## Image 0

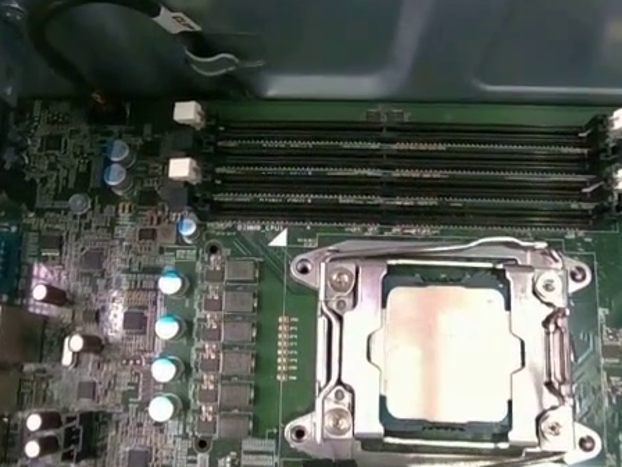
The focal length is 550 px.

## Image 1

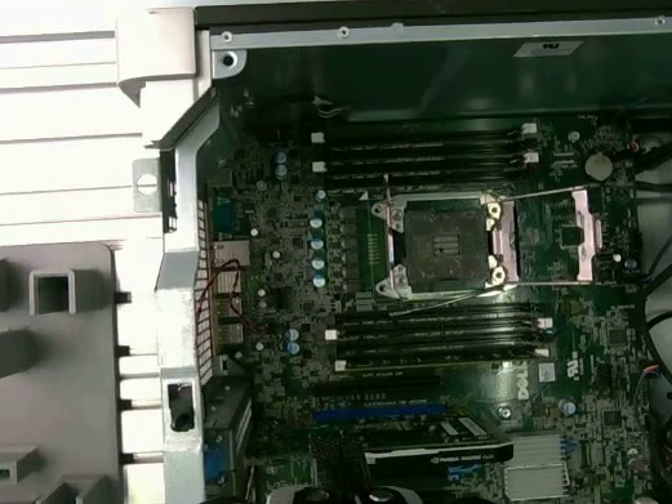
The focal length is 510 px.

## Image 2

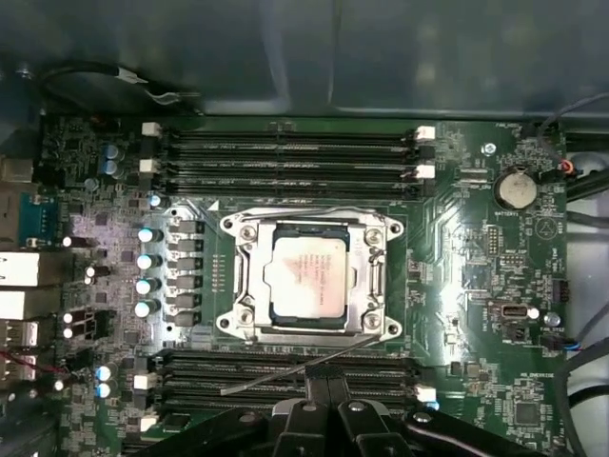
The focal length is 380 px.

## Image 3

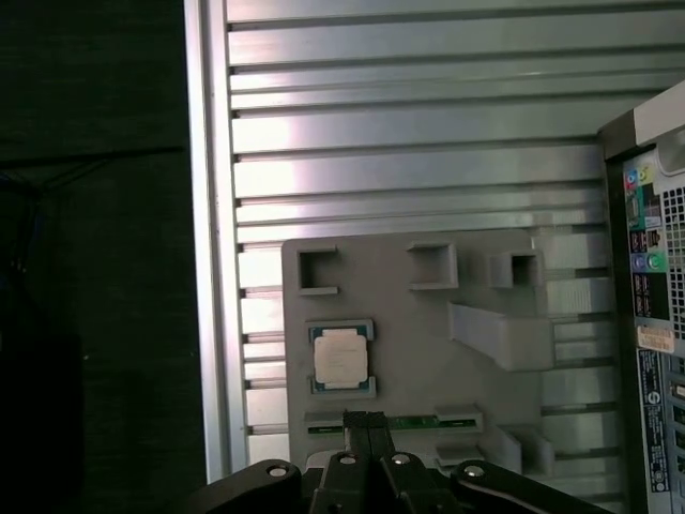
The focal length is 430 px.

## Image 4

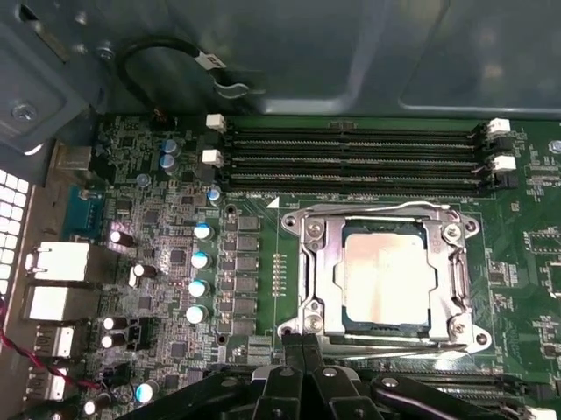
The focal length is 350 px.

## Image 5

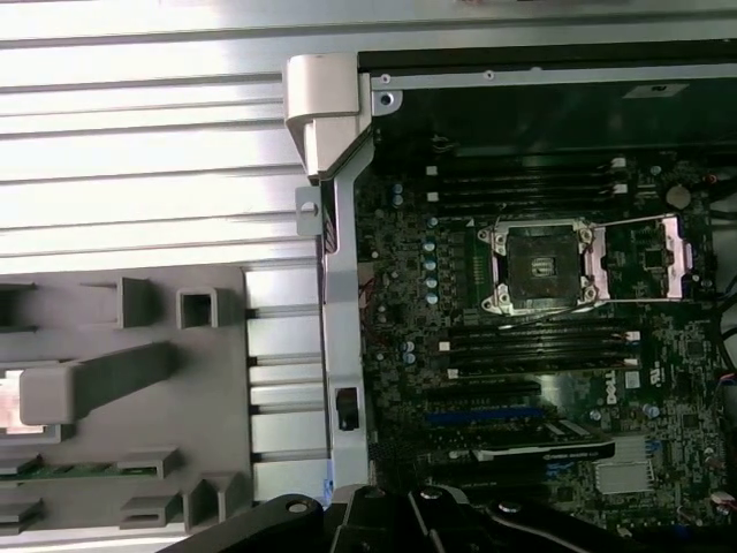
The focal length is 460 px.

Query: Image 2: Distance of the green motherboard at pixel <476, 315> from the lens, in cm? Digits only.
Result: 20.9
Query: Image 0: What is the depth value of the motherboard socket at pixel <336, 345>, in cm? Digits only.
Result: 18.0
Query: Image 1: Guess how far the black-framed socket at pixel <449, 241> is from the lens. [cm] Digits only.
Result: 36.8
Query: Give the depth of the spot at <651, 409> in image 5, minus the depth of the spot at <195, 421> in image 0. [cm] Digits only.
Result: 17.7
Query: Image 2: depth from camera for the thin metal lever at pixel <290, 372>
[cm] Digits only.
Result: 20.5
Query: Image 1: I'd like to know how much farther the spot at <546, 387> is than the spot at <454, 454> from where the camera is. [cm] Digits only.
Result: 7.9
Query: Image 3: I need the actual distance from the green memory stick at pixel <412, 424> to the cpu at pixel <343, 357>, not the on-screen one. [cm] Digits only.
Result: 7.9
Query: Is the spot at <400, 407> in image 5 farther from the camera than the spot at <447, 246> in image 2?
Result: Yep.
